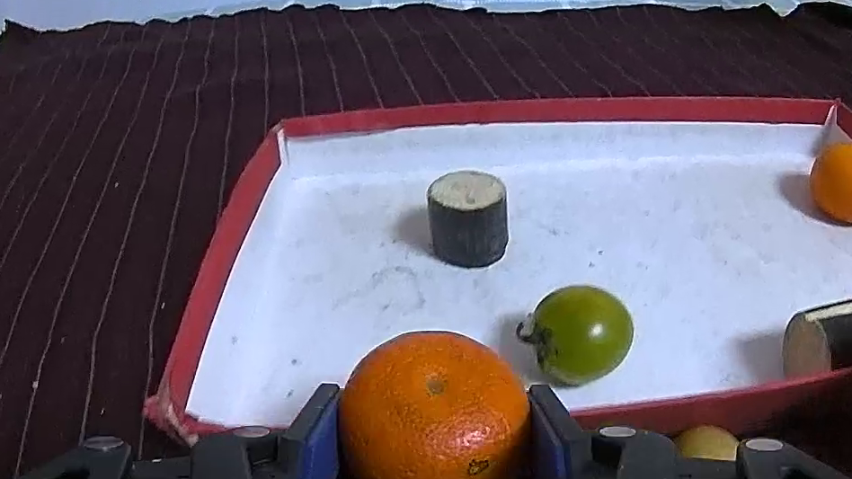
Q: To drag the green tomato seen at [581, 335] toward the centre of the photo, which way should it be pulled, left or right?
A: Left
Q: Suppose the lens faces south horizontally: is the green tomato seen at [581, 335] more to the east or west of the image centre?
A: West
